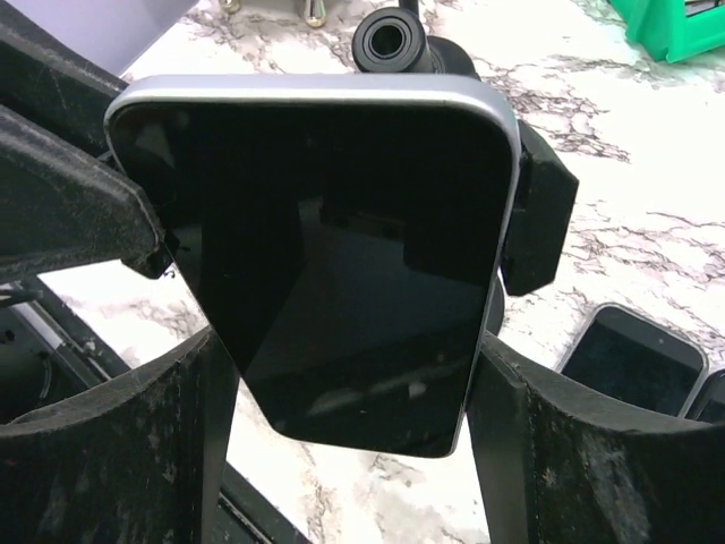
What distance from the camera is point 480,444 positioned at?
0.12 meters

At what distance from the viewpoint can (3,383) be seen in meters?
0.34

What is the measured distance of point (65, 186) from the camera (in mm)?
78

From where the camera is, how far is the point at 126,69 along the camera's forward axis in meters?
0.56

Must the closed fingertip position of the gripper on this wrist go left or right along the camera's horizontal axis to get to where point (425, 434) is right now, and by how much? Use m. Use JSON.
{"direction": "right", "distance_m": 0.024}

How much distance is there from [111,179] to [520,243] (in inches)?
2.89

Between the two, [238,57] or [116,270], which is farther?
[238,57]

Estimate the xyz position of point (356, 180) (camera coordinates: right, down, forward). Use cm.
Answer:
(-0.2, -1.5, 7.3)

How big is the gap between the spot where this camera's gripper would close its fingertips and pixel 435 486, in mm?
200

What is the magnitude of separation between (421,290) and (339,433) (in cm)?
7.7

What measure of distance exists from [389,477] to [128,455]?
0.26 m

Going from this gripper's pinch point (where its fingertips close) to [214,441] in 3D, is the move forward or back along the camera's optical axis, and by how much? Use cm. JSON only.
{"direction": "back", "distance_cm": 2.9}

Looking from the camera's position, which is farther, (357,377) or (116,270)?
(116,270)

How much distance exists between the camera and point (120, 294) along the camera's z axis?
0.41 m

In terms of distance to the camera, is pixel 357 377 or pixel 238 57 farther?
pixel 238 57

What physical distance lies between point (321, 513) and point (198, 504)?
0.735 feet

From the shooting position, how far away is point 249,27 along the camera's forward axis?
1.721 feet

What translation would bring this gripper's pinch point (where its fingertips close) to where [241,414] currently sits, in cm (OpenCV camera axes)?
(-9.0, 8.8, 19.4)

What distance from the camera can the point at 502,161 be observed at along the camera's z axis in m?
0.07

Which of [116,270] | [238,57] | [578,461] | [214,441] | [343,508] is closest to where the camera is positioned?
[578,461]

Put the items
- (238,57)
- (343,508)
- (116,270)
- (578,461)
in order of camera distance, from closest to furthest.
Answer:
1. (578,461)
2. (343,508)
3. (116,270)
4. (238,57)

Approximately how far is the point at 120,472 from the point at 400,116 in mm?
75

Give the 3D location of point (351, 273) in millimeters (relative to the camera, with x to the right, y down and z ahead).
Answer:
(-3, 0, 91)

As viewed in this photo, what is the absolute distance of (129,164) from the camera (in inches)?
3.06

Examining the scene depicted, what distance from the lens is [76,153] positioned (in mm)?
79

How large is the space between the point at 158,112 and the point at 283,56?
482 millimetres

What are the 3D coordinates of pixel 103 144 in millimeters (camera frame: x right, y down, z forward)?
(-60, -30, 100)
